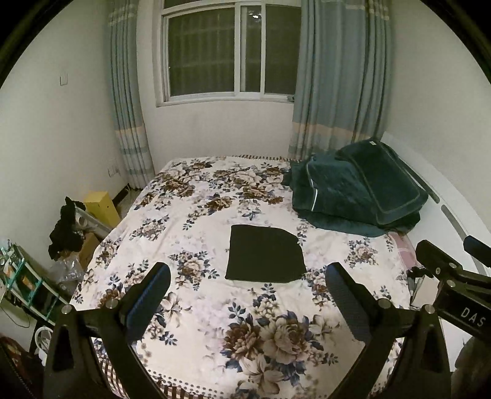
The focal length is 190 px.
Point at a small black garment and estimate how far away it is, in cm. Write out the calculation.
Location: (261, 254)
Edges: (229, 251), (302, 257)
Apparent size = √((302 − 229)² + (257 − 251)²) = 73 px
Physical size ≈ 32.8 cm
Distance from the camera = focal length × physical size ÷ apparent size = 190 × 32.8 ÷ 73 = 85.4 cm
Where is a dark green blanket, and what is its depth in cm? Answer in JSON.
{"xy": [357, 189], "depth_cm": 90.5}
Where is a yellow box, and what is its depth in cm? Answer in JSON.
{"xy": [98, 203], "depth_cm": 125.8}
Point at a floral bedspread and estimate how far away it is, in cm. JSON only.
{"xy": [218, 337], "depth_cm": 52.1}
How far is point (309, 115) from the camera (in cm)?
138.4
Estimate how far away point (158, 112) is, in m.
1.57
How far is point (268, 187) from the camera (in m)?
1.19
